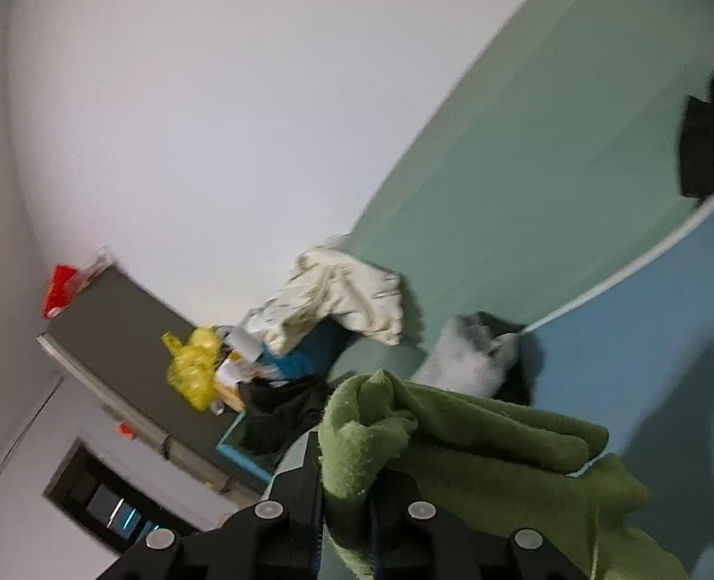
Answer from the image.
Please identify which of the green garment at (479, 452) and the spot at pixel (523, 226) is nearest the camera.
=> Going with the green garment at (479, 452).
Could you estimate how far the spot at pixel (411, 265) is from the camera? (in inches)
=> The depth is 28.6 inches.
Along the viewing direction, how far away is the spot at pixel (504, 480)? (in inches)
=> Its depth is about 4.0 inches.
I need to know: is the spot at pixel (343, 431) nearer the camera than the spot at pixel (127, 388) is? Return a boolean.
=> True
